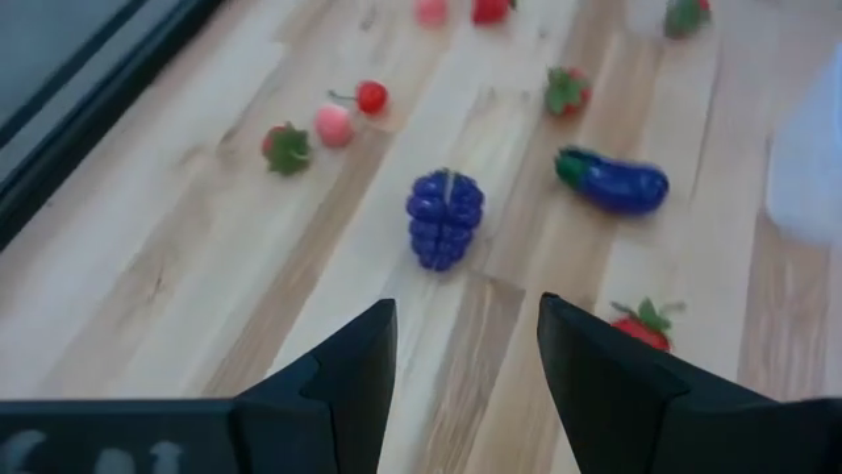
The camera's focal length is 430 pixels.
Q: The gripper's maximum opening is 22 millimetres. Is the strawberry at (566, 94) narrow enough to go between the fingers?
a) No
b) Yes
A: a) No
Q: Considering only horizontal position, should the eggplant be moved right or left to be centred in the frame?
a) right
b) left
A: b) left
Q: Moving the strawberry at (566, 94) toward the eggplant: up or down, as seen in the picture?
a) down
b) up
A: a) down
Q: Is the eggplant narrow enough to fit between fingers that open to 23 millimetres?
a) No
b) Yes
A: a) No
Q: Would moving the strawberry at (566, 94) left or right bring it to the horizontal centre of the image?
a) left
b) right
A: a) left
